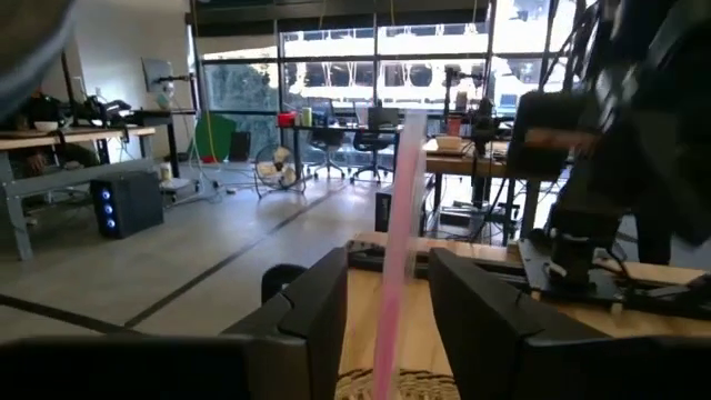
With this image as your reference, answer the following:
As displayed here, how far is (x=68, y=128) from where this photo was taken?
3.064 m

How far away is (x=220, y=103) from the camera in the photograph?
511.4 cm

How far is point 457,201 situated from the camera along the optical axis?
123.62 inches

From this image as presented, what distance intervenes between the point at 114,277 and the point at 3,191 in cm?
103.4

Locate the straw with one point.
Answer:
[397,232]

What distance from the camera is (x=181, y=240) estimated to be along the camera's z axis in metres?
3.006

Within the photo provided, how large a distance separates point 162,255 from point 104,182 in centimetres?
83.2

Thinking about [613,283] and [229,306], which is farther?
[229,306]

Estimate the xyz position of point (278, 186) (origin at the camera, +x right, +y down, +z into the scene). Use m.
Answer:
(-0.993, -0.215, 4.481)

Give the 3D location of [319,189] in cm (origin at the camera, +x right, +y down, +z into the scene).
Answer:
(-49.0, -17.7, 456.9)

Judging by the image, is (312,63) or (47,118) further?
(312,63)

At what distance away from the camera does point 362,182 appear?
4864 mm

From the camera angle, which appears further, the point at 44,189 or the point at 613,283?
the point at 44,189

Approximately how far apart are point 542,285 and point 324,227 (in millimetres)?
2816

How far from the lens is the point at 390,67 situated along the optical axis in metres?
4.451

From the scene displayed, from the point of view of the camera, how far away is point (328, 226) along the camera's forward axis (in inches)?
131.15

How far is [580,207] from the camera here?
49.5cm

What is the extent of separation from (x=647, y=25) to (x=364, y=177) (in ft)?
14.461
